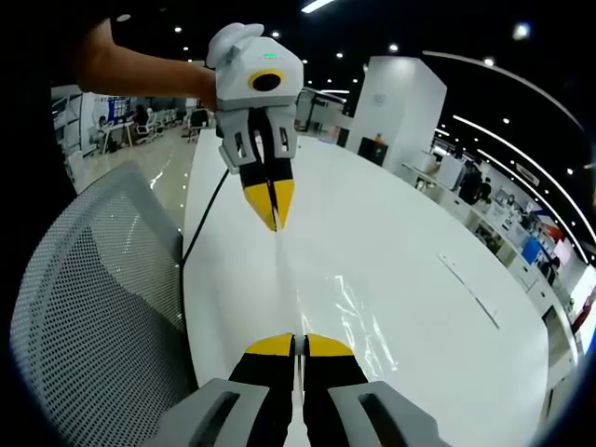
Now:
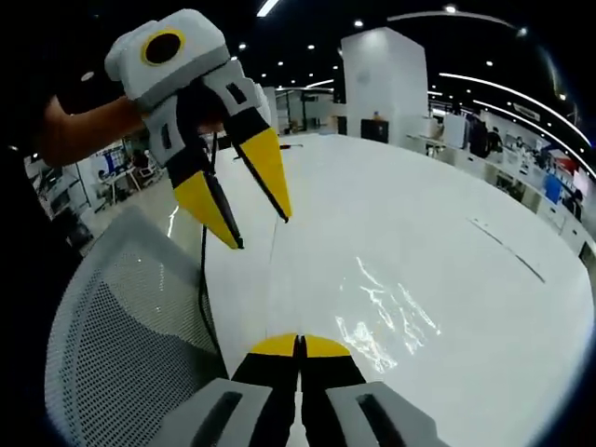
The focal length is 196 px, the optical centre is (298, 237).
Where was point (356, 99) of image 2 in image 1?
[364, 116]
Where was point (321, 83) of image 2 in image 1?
[336, 91]
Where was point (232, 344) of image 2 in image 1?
[202, 318]
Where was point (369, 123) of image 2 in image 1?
[369, 142]
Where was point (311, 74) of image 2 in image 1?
[329, 81]
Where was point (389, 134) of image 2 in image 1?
[385, 158]
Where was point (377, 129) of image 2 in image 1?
[375, 151]
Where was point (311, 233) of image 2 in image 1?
[293, 232]
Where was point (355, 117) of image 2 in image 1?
[357, 133]
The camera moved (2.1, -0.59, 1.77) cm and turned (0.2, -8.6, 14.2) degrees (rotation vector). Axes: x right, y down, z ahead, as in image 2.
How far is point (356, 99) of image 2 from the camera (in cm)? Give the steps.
Same point in image 1: (364, 116)
Lens distortion: too large to triangulate
Estimated depth ~ 233.6 cm
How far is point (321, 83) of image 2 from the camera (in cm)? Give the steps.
Same point in image 1: (336, 91)
Lens distortion: too large to triangulate
Estimated depth ~ 421.6 cm
